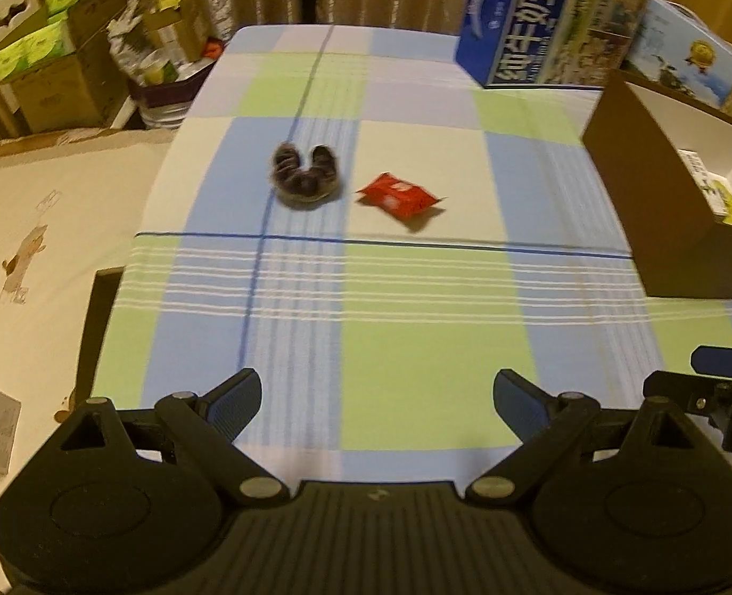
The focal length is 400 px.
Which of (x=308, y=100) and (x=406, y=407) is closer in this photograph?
(x=406, y=407)

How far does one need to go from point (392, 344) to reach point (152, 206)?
25.8cm

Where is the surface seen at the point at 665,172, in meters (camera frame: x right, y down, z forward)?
(0.284, -0.115, 0.285)

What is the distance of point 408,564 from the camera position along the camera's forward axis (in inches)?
1.81

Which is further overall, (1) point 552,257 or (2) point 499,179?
(2) point 499,179

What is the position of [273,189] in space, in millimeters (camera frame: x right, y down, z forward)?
(-87, -100, 355)

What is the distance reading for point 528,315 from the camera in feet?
1.010

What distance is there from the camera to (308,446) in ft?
0.804

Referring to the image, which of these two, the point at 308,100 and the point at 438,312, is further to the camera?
the point at 308,100

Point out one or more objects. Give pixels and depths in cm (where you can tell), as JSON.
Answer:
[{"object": "cream cover", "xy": [31, 259]}, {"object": "red snack packet", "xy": [401, 197], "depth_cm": 32.6}]

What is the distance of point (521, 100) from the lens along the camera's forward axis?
47.0 cm

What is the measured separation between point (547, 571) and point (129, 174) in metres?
0.923

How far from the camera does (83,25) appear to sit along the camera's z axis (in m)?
0.625

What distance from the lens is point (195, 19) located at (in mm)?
785

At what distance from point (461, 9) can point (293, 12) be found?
0.628m

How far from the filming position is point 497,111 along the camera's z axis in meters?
0.450

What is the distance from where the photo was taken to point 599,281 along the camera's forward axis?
0.330 meters

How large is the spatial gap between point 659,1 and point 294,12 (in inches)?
48.79
